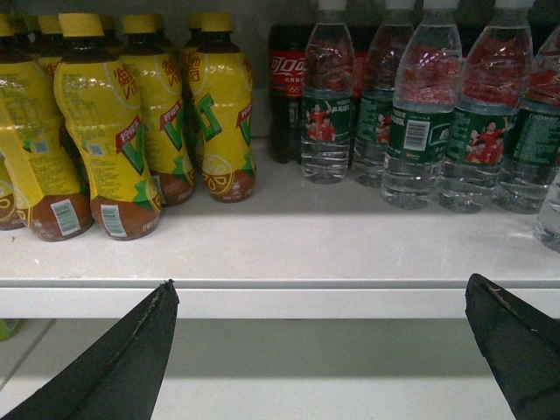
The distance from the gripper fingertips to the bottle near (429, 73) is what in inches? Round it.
13 inches
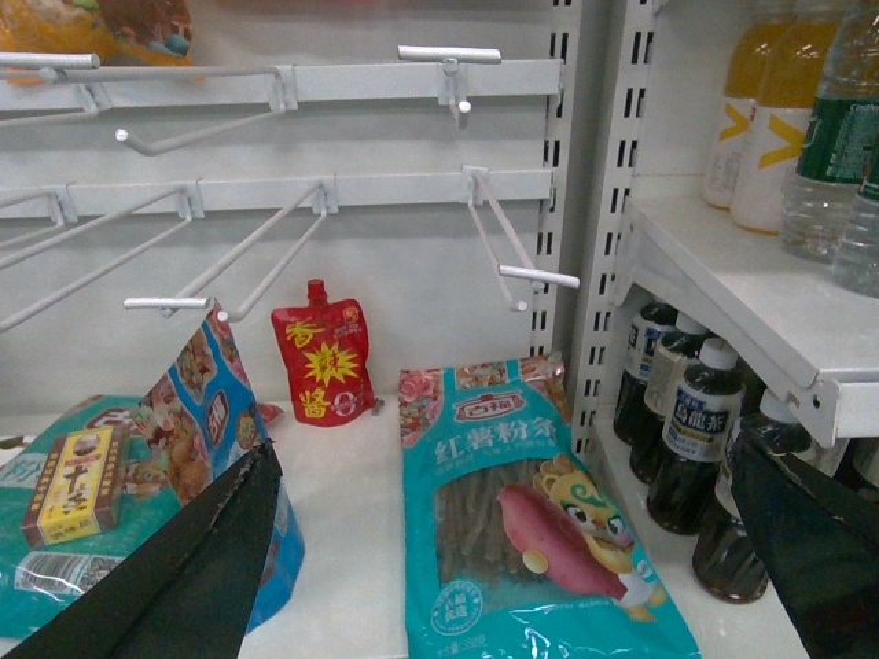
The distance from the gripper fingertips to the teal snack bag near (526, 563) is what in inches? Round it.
14 inches
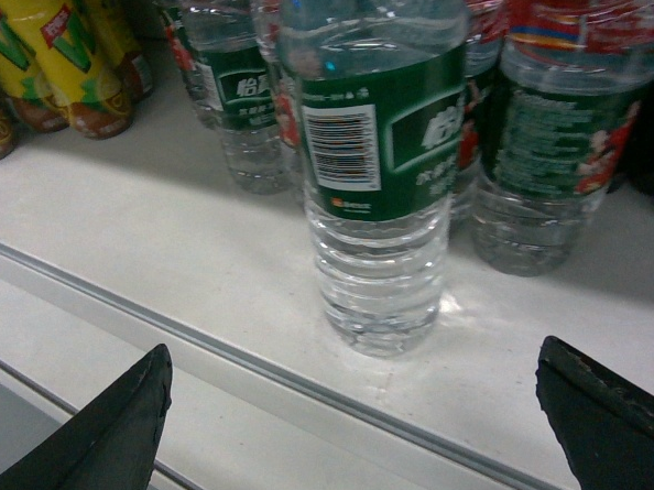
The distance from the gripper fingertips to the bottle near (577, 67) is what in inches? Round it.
6 inches
